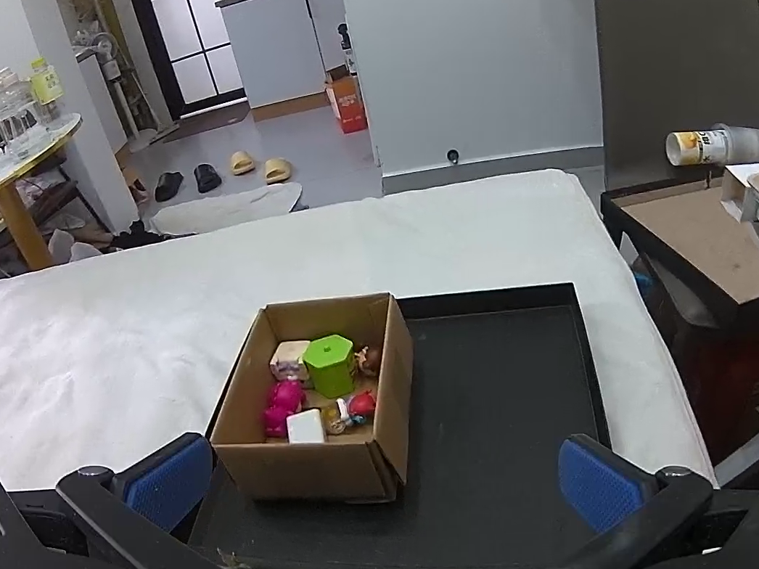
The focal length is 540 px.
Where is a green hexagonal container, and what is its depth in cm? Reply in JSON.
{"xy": [330, 364], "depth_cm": 53.7}
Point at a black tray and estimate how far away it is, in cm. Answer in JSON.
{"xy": [506, 410], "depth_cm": 51.6}
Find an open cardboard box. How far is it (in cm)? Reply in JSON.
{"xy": [394, 381], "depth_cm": 48.4}
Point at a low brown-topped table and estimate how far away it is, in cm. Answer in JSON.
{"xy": [695, 236], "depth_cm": 69.6}
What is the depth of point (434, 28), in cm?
151.8
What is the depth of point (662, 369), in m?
0.505
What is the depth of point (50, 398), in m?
0.679
